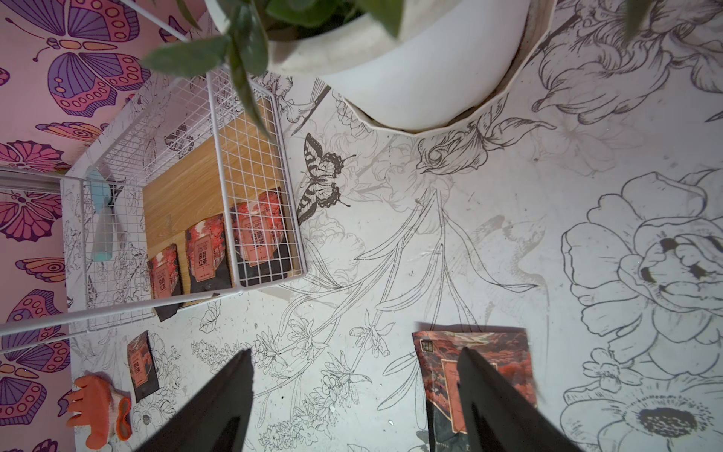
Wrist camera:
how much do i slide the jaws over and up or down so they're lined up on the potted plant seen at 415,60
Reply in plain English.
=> Slide 2.5 centimeters to the right and 9.7 centimeters up.
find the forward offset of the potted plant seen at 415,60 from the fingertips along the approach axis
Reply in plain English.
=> Still 6.5 centimeters.
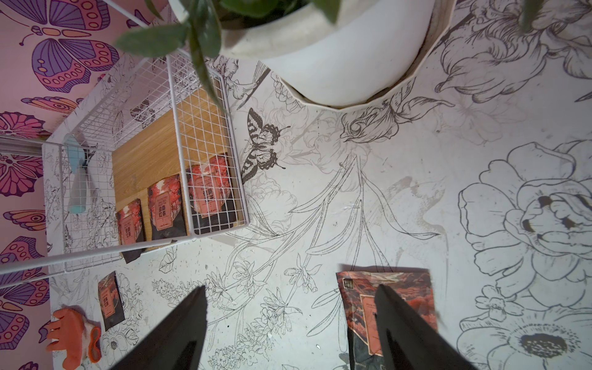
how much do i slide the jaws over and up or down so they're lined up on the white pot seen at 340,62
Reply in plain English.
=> Slide 2.8 centimeters to the right and 9.2 centimeters up.
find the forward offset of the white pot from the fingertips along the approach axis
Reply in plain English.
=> Still 7.4 centimeters.
